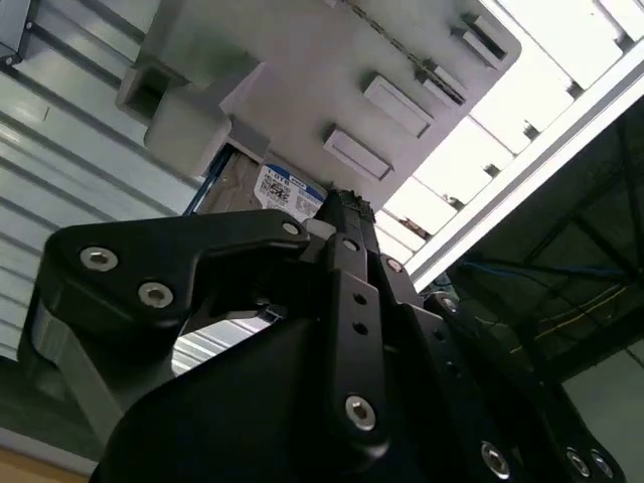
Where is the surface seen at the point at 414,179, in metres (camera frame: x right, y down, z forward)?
(0.079, -0.050, 0.335)

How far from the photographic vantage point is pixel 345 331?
7.9 centimetres

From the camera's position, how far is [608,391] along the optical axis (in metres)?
1.331

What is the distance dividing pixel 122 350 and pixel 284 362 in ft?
0.094

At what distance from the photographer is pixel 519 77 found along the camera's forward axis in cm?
29.0

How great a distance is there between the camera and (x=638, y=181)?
1.174m

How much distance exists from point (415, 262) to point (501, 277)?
111.9cm

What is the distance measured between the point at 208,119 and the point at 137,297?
118 millimetres

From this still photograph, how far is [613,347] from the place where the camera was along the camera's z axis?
1.330 meters

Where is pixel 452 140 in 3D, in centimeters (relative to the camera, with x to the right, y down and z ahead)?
(10.5, -7.9, 31.6)

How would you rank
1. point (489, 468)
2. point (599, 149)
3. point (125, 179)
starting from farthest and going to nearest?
point (599, 149), point (125, 179), point (489, 468)

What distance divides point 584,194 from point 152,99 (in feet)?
4.287

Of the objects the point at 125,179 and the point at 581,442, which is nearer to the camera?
the point at 581,442

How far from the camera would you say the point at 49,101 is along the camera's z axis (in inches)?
12.02

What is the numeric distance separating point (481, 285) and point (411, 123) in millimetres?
1224

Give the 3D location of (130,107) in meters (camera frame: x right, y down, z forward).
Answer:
(-0.126, -0.088, 0.264)

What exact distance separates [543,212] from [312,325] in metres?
1.349

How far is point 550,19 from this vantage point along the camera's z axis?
0.269 metres

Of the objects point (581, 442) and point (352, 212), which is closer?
point (581, 442)

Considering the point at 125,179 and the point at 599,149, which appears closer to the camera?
the point at 125,179

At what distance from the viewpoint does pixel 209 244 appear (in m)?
0.090

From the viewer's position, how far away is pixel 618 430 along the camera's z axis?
126.3cm

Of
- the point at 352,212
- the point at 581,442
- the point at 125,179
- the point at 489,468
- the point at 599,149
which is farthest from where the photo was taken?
the point at 599,149
